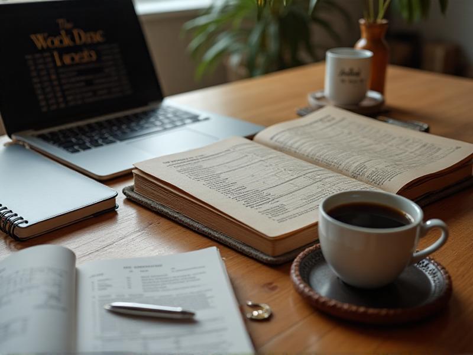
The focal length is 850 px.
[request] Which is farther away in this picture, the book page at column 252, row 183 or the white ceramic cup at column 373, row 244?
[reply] The book page.
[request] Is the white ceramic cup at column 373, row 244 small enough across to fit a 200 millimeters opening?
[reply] Yes.
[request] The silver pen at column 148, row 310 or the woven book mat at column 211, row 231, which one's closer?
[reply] The silver pen.
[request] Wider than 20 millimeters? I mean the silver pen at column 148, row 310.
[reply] No.
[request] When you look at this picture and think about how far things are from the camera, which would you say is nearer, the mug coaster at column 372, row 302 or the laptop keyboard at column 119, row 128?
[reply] The mug coaster.
